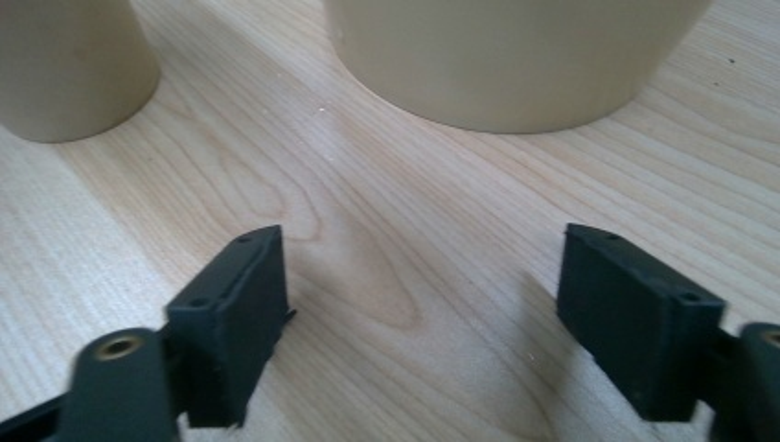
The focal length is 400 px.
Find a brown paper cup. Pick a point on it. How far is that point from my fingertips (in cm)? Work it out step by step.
Where the fingertips would meet: pixel (420, 244), depth: about 11.2 cm
Brown paper cup: pixel (488, 65), depth: about 11.4 cm
Ahead = object depth - fingertip depth = 11.4 - 11.2 = 0.2 cm
Right of the fingertips: about 1.9 cm
Down from the fingertips: about -5.1 cm
Distance = sqrt(ahead^2 + right^2 + down^2) = sqrt(0.2^2 + 1.9^2 + (-5.1)^2) = 5.4 cm
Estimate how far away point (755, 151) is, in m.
0.13
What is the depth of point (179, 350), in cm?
5.9
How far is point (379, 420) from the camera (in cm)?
9.2
